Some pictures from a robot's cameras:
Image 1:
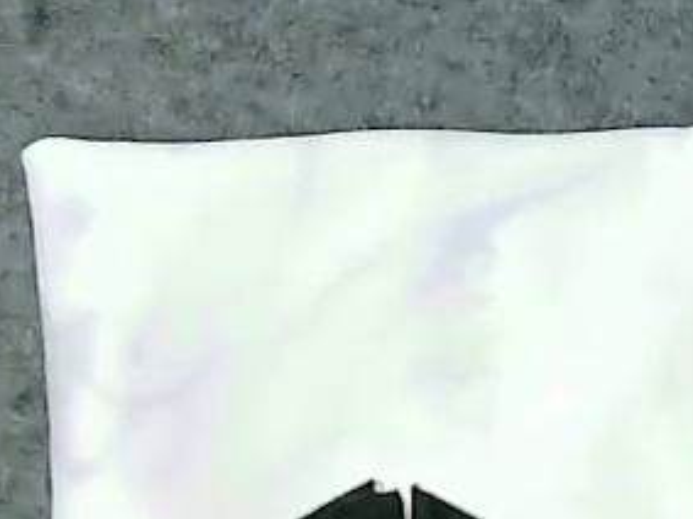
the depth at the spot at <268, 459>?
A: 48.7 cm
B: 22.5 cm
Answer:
B
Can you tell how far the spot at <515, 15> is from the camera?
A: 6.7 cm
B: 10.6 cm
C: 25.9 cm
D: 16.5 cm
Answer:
C
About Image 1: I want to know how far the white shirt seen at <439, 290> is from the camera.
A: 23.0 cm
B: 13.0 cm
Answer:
A
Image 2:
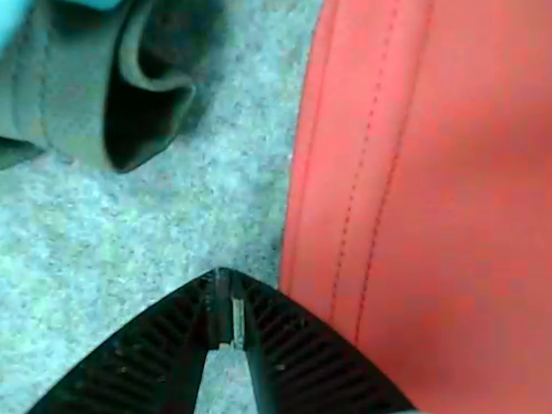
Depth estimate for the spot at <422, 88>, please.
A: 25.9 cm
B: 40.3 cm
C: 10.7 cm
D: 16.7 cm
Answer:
C
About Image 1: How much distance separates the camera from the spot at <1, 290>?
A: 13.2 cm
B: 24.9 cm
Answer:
B
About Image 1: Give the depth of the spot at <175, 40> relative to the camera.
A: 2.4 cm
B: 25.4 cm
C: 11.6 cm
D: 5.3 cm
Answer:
B
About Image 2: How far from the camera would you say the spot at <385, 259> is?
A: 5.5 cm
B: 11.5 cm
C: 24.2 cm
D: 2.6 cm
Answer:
B
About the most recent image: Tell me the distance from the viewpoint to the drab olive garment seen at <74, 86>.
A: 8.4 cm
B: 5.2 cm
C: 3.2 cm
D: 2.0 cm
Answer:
A
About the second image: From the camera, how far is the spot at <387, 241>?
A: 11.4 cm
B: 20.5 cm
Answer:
A
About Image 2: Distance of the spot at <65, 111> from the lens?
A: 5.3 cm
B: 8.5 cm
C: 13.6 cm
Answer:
B
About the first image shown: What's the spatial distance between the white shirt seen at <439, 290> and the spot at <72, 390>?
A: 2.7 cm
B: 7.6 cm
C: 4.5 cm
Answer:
B
